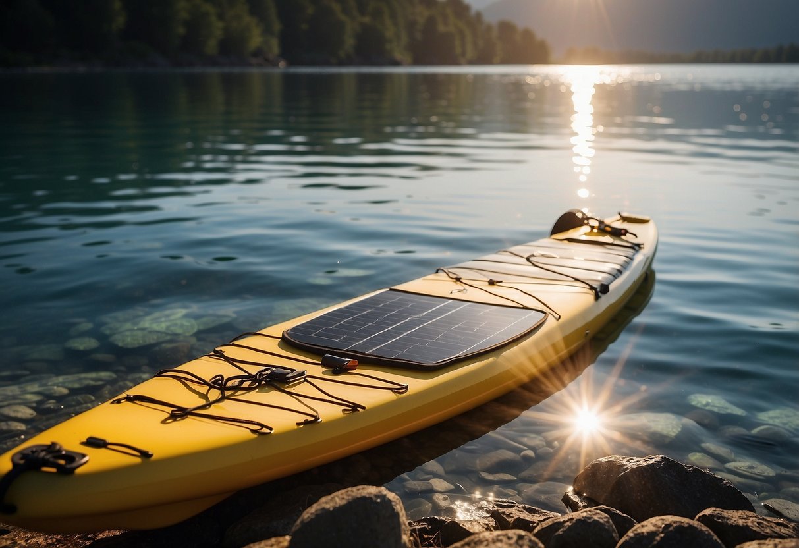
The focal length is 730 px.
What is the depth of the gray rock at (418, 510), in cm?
479.7
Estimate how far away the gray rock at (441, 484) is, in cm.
503.9
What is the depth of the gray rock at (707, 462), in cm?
542.2
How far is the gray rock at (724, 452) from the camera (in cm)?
552.7
